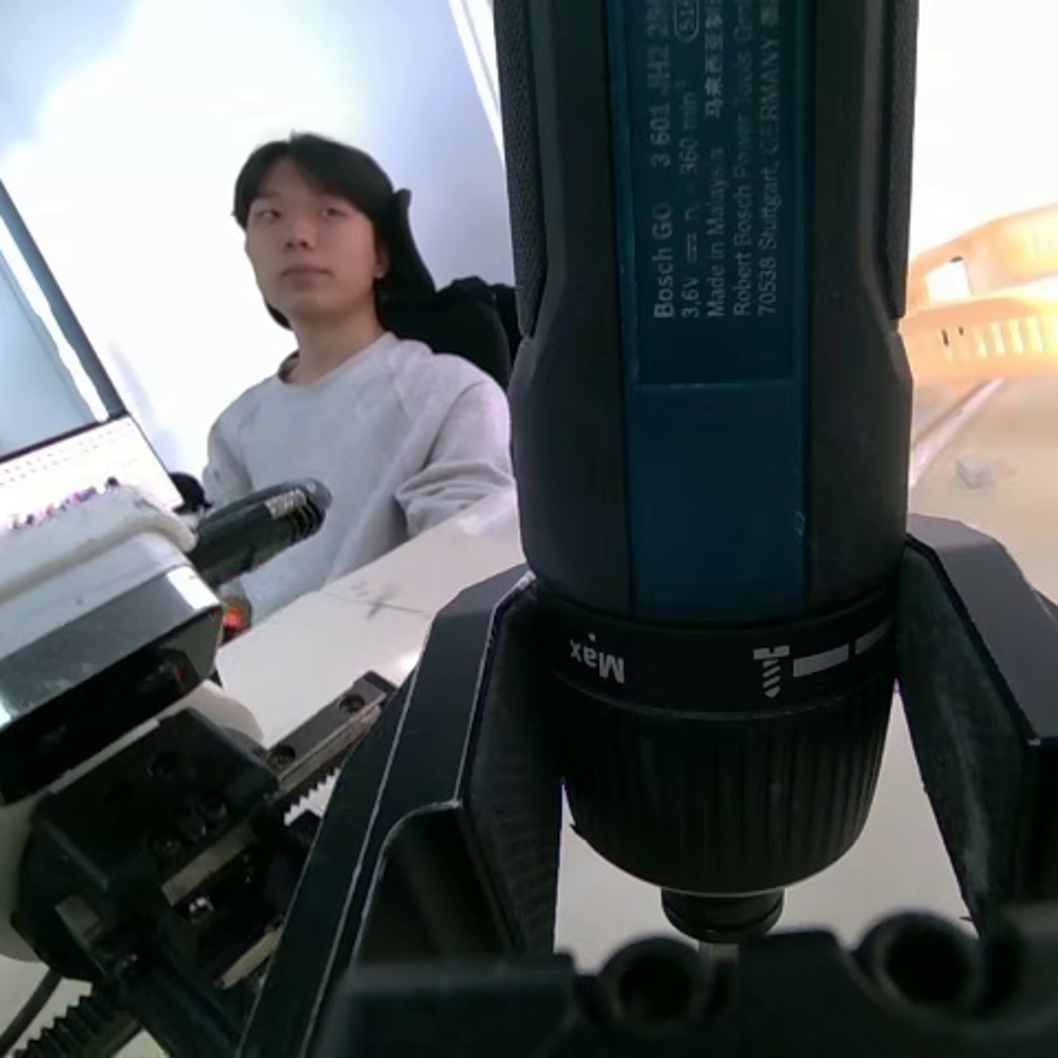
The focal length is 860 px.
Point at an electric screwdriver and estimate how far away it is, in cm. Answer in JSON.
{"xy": [710, 197], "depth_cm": 6.3}
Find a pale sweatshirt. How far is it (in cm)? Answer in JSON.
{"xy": [402, 430], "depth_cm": 93.8}
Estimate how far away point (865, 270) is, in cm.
6.6
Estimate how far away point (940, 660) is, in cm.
7.4
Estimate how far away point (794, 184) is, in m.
0.062
